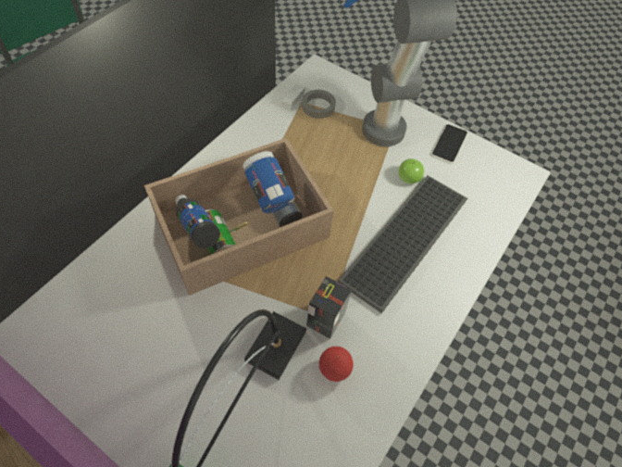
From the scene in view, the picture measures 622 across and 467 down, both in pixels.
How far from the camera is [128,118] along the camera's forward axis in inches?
52.85

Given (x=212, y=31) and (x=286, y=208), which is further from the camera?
(x=212, y=31)

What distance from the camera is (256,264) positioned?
1.198 meters

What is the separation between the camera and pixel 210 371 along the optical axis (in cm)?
81.4

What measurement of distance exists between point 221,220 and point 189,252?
0.378 ft

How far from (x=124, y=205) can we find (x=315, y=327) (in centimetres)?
78.4

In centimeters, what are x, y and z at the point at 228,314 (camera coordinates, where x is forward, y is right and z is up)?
(113.9, -19.3, -18.8)

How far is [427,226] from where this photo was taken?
1.288 metres

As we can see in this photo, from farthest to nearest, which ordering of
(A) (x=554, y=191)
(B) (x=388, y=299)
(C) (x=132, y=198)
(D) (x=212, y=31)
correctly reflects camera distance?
(A) (x=554, y=191) > (C) (x=132, y=198) > (D) (x=212, y=31) > (B) (x=388, y=299)

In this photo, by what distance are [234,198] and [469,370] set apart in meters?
1.308

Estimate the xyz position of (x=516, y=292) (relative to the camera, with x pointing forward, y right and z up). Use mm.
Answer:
(2260, 940, -269)

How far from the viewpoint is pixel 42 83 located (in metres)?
1.067

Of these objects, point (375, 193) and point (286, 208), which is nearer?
point (286, 208)

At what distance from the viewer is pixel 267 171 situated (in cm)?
116.1

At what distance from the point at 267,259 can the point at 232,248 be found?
0.436 feet

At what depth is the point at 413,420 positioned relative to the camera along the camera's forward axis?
1.923 metres

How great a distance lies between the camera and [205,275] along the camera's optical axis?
3.678ft
